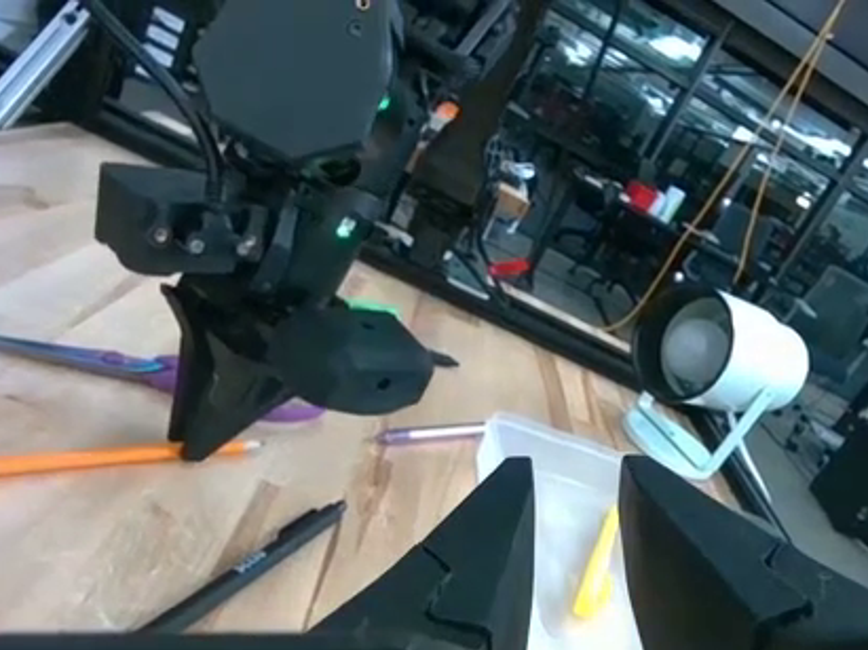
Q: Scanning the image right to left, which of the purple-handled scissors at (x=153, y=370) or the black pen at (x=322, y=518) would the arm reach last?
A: The purple-handled scissors.
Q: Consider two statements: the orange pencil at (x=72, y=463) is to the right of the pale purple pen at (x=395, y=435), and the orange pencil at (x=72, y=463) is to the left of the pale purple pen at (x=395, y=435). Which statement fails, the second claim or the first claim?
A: The first claim.
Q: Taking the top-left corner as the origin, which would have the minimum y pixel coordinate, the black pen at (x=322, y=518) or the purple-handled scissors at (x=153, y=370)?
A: The purple-handled scissors.
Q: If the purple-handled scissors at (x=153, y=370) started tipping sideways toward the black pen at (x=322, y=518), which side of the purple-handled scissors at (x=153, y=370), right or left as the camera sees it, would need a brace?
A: Right.
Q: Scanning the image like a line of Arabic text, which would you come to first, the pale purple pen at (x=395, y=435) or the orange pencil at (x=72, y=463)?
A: The pale purple pen.
